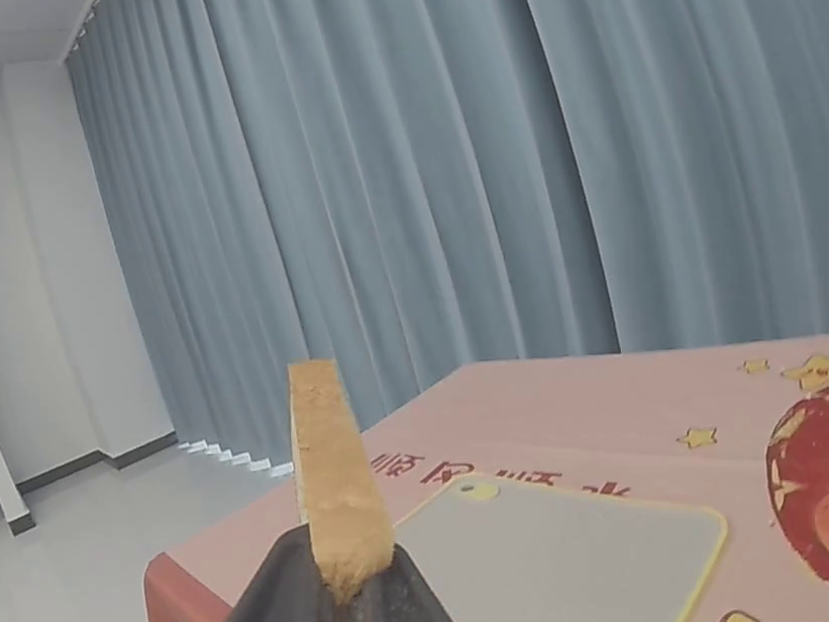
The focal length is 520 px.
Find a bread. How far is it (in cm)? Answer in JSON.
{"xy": [333, 479], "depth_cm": 9.4}
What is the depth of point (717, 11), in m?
0.832
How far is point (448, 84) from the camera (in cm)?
128.3
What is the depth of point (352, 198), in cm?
170.4
